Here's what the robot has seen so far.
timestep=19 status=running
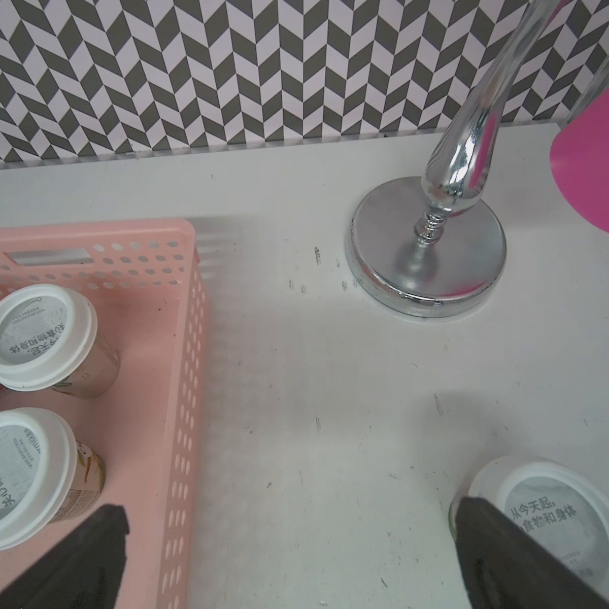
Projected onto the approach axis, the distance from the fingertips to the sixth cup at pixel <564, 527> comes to 5.3 centimetres.
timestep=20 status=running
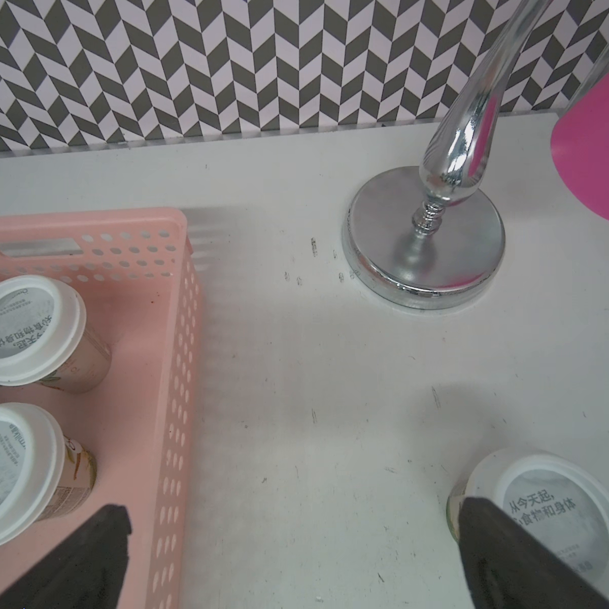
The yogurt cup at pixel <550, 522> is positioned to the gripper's right.
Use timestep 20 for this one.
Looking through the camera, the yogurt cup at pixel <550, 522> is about 17.5 centimetres away.
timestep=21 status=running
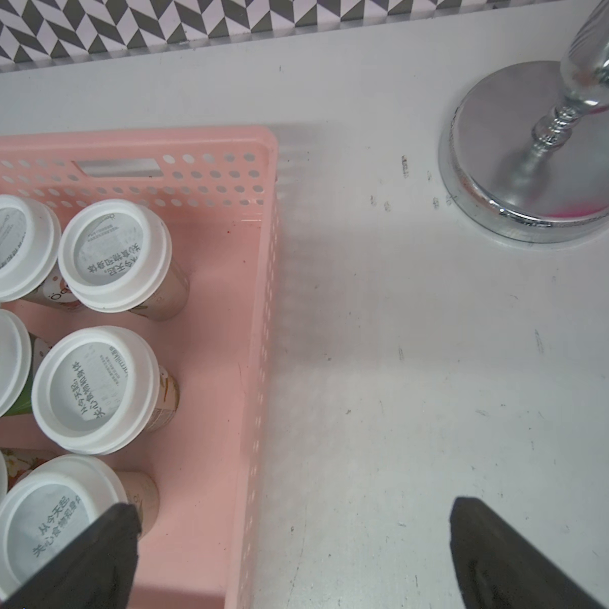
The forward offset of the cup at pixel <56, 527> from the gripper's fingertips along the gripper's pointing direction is 5.4 centimetres.
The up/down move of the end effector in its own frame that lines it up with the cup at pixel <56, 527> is 8.9 centimetres down.
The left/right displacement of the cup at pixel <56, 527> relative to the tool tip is 11.7 centimetres left.
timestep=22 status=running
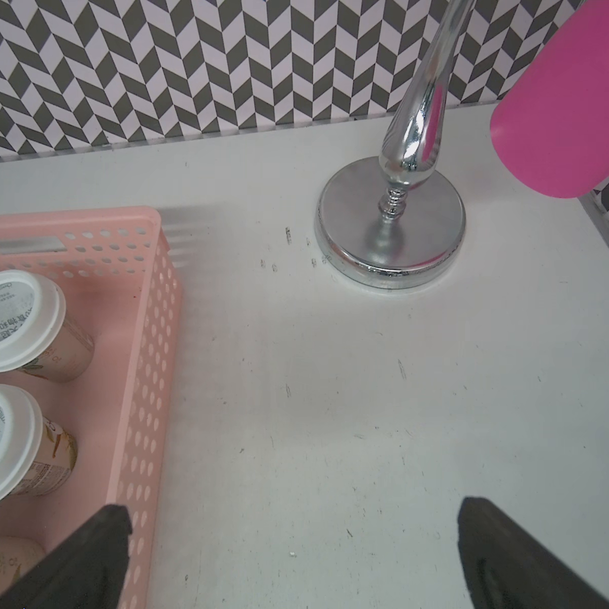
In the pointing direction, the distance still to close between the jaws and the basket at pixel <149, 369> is 13.5 centimetres.
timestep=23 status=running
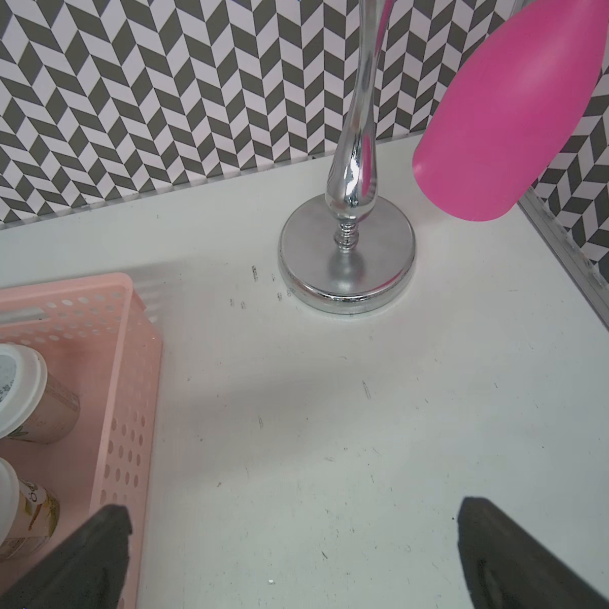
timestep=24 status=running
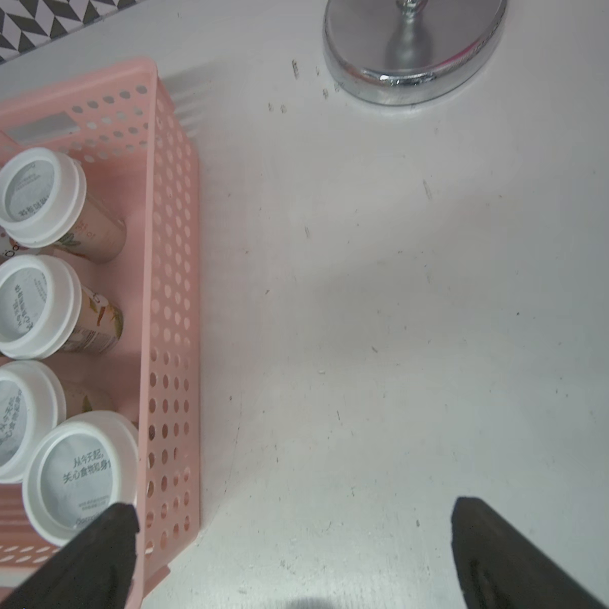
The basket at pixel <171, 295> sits 17.9 centimetres from the gripper's fingertips.
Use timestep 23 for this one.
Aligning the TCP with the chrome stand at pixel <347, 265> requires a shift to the right.
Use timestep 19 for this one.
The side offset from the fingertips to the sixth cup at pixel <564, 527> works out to 15.4 centimetres right.
